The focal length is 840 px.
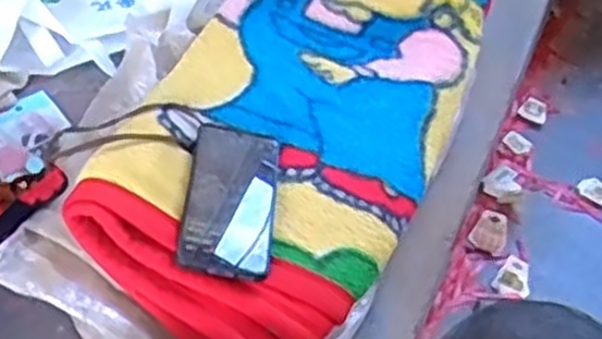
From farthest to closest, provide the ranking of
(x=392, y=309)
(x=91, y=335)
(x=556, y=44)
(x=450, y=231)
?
1. (x=556, y=44)
2. (x=450, y=231)
3. (x=392, y=309)
4. (x=91, y=335)

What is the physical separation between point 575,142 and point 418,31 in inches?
18.20

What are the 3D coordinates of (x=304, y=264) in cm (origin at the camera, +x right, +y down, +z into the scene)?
(0.3, 8.1, 71.9)

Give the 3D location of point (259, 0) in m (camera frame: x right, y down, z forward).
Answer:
(-0.046, -0.189, 0.932)

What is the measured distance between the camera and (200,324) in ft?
2.23

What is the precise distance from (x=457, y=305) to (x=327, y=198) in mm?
353

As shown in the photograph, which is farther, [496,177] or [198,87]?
[496,177]

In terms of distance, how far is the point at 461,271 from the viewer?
1081 mm

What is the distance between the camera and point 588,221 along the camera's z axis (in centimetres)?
118.3

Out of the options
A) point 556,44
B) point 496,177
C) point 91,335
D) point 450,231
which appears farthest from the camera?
point 556,44

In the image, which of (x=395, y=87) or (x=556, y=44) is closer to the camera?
(x=395, y=87)

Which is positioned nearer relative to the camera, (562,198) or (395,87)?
(395,87)

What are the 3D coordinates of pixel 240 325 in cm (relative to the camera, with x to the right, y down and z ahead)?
(-5.0, 12.6, 68.3)

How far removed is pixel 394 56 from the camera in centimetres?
92.5

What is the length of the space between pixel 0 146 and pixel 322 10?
0.38m

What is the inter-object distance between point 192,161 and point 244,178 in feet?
0.17

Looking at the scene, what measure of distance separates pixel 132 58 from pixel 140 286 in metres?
0.28

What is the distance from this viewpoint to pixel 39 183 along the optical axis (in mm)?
728

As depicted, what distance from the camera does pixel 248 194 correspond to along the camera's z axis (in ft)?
2.42

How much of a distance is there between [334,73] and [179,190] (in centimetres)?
25.1

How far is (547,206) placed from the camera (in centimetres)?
119.0

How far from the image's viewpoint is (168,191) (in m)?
0.72

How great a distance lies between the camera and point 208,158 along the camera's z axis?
30.31 inches
